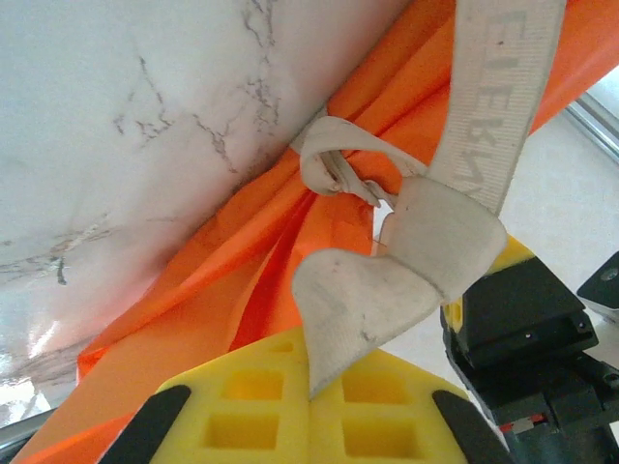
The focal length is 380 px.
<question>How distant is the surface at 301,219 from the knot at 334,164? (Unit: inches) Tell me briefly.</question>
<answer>Estimated: 1.0 in.</answer>
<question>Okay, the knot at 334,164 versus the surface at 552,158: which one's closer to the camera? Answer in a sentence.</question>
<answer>That would be the knot at 334,164.</answer>
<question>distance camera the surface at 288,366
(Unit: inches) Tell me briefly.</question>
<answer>Somewhere near 2.8 in.</answer>
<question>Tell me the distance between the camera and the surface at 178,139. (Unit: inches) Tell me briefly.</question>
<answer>Maybe 4.7 in.</answer>
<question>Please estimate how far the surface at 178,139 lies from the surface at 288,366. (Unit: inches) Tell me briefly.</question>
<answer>Approximately 3.2 in.</answer>
